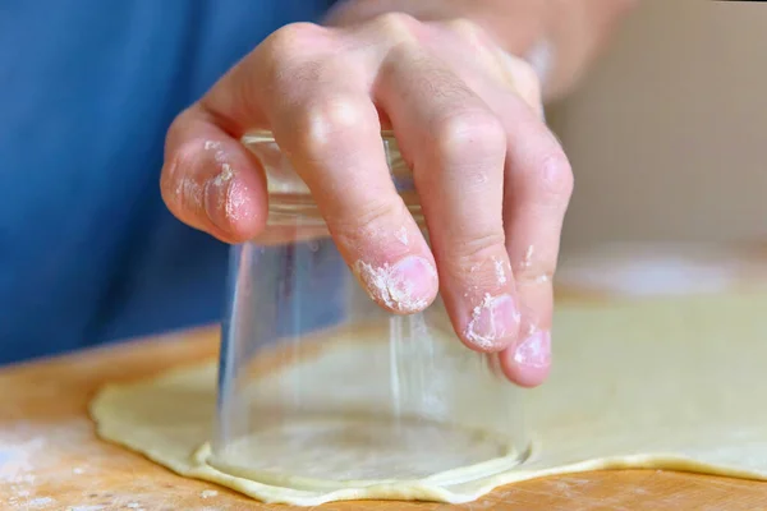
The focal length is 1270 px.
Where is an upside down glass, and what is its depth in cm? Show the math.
Position in the image: (347, 364)
Edge pixels: (244, 139), (449, 479)
Span in the image = √((449 - 244)² + (479 - 139)²) = 397 px
Actual span ≈ 9.3 cm
Depth = focal length × actual span / span in the image = 1270 × 9.3 / 397 = 29.8 cm
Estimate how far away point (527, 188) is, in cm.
28.8
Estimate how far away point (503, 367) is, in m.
0.294
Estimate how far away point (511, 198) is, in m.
0.290
